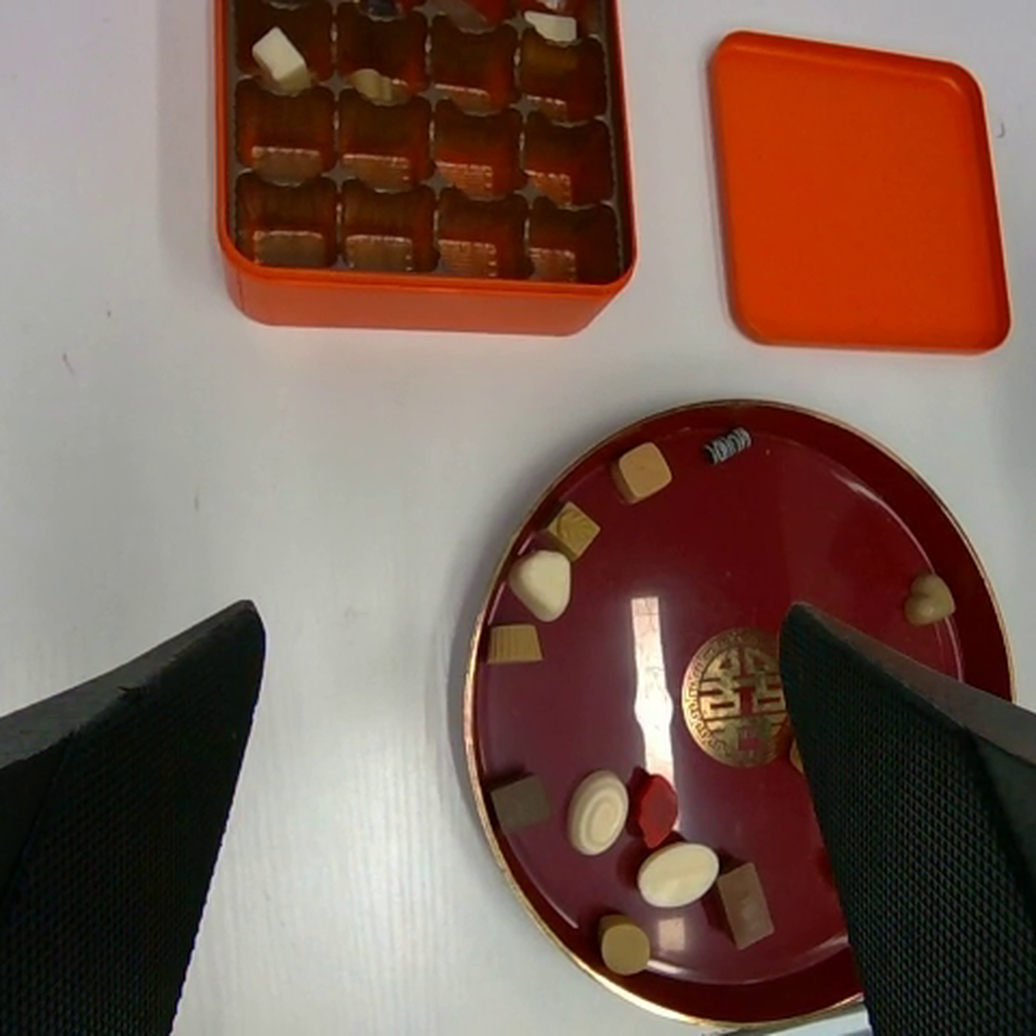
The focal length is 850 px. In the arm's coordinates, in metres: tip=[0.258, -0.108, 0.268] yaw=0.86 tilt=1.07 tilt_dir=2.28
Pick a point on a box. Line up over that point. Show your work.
Box: at (419, 303)
Where the gripper would land: (377, 656)
Error right in the image ≈ 0.010 m
Error up in the image ≈ 0.157 m
Image right, in the arm's axes = (cos(yaw), sin(yaw)) = (cos(0.86), sin(0.86)) = (0.652, 0.758)
Image up, in the arm's axes = (-sin(yaw), cos(yaw)) = (-0.758, 0.652)
Move = error right × image right + error up × image up = 0.010 × (0.652, 0.758) + 0.157 × (-0.758, 0.652) = (-0.112, 0.110) m
Goal = tip + move = (0.258, -0.108) + (-0.112, 0.110) = (0.146, 0.002) m
Length of the move = √((-0.112)² + 0.110²) = 0.157 m
Already lined up (within 0.02 m)? 0.157 ≥ 0.02, so no
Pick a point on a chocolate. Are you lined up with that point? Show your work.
Chocolate: at (542, 585)
Where the gripper would land: (377, 656)
Error right in the image ≈ 0.074 m
Error up in the image ≈ 0.033 m
Image right, in the arm's axes = (cos(yaw), sin(yaw)) = (cos(0.86), sin(0.86)) = (0.652, 0.758)
Image up, in the arm's axes = (-sin(yaw), cos(yaw)) = (-0.758, 0.652)
Move = error right × image right + error up × image up = 0.074 × (0.652, 0.758) + 0.033 × (-0.758, 0.652) = (0.023, 0.078) m
Goal = tip + move = (0.258, -0.108) + (0.023, 0.078) = (0.281, -0.030) m
Length of the move = √(0.023² + 0.078²) = 0.081 m
Lined up (within 0.02 m)? 0.081 ≥ 0.02, so no
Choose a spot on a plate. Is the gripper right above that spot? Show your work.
Plate: at (819, 497)
Where the gripper would land: (377, 656)
Error right in the image ≈ 0.235 m
Error up in the image ≈ 0.086 m
Image right, in the arm's axes = (cos(yaw), sin(yaw)) = (cos(0.86), sin(0.86)) = (0.652, 0.758)
Image up, in the arm's axes = (-sin(yaw), cos(yaw)) = (-0.758, 0.652)
Move = error right × image right + error up × image up = 0.235 × (0.652, 0.758) + 0.086 × (-0.758, 0.652) = (0.088, 0.234) m
Goal = tip + move = (0.258, -0.108) + (0.088, 0.234) = (0.346, 0.126) m
Length of the move = √(0.088² + 0.234²) = 0.250 m
Lined up (within 0.02 m)? 0.250 ≥ 0.02, so no
